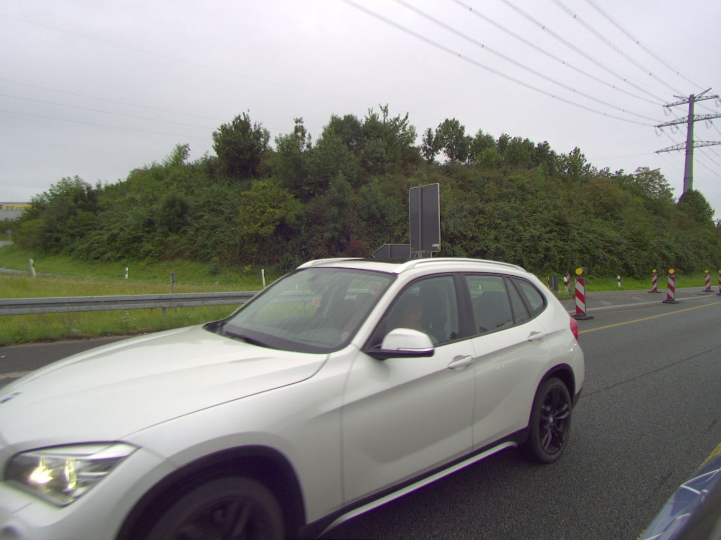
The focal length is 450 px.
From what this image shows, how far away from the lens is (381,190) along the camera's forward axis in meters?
38.5

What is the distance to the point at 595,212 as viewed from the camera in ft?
164

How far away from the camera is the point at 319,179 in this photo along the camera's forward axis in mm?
37286

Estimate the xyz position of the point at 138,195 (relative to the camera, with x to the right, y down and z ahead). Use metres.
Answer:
(-21.84, -7.01, 42.73)

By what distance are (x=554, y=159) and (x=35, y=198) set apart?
6679cm

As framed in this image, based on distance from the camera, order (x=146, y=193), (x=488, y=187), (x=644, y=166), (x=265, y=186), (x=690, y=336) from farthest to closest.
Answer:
(x=644, y=166) > (x=488, y=187) > (x=146, y=193) > (x=265, y=186) > (x=690, y=336)

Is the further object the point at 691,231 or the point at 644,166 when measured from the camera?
the point at 644,166

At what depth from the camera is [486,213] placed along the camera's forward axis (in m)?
38.2

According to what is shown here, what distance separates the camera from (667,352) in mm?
8165

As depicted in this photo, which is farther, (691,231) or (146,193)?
(691,231)

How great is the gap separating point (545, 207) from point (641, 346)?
127ft

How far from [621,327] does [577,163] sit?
64458 mm

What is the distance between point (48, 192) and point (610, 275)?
58562 mm

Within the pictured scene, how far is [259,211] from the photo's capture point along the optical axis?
32.4 meters

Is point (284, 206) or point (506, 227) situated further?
point (506, 227)

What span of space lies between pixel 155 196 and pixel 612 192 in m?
50.9

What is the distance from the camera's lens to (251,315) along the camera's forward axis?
347cm

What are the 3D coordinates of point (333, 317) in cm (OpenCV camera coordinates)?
(-25, 41, 401)

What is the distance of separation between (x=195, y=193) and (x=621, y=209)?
47.3 meters

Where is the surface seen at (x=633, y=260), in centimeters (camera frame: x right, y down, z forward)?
(2545, -83, 4341)

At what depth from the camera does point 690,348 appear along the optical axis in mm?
8511

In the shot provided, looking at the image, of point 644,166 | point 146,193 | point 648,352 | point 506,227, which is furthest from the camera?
point 644,166

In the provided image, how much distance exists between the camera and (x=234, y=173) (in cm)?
4519
